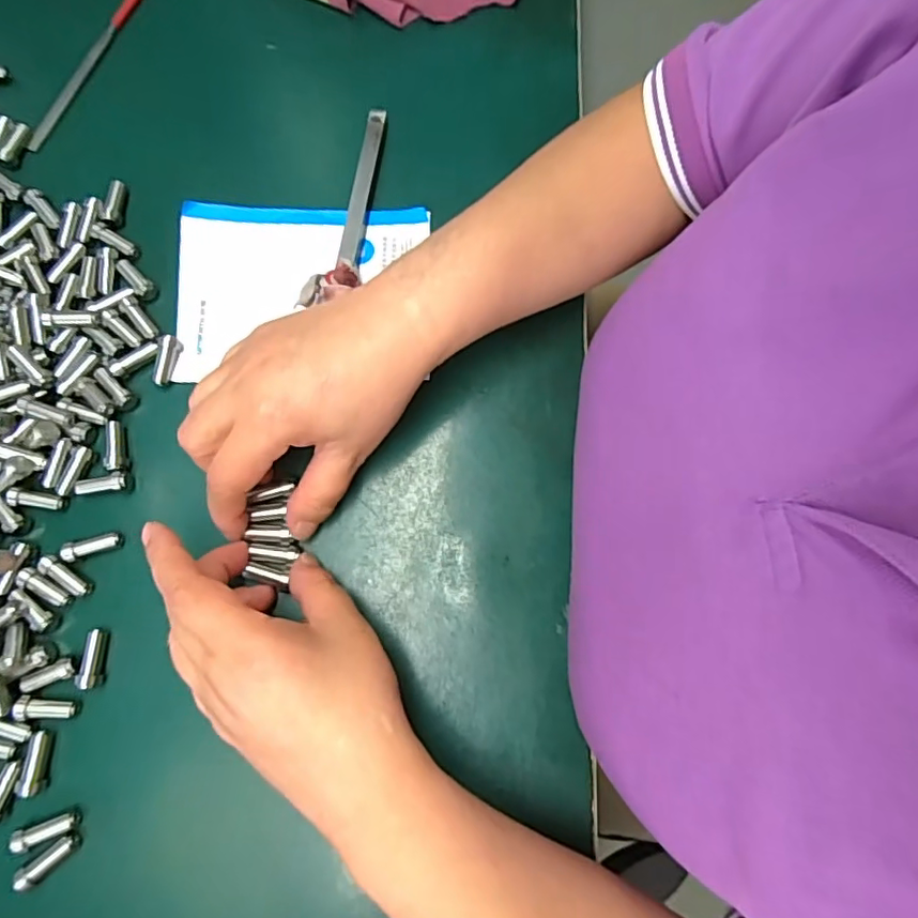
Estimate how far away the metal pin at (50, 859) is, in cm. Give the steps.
Edge pixels: (12, 889), (80, 836)
Actual size: about 3.8 cm
Size in the image = sqrt((80 - 12)^2 + (889 - 836)^2) = 86 px
Focal length: about 610 px
Depth = focal length * actual size / size in the image = 610 * 3.8 / 86 = 27.0 cm
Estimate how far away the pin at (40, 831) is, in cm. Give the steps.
Edge pixels: (8, 848), (80, 816)
Actual size: about 3.6 cm
Size in the image = sqrt((80 - 8)^2 + (848 - 816)^2) = 79 px
Depth = focal length * actual size / size in the image = 610 * 3.6 / 79 = 27.8 cm
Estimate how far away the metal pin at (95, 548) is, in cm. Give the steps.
Edge pixels: (58, 557), (122, 537)
Actual size: about 3.4 cm
Size in the image = sqrt((122 - 58)^2 + (557 - 537)^2) = 67 px
Depth = focal length * actual size / size in the image = 610 * 3.4 / 67 = 31.0 cm
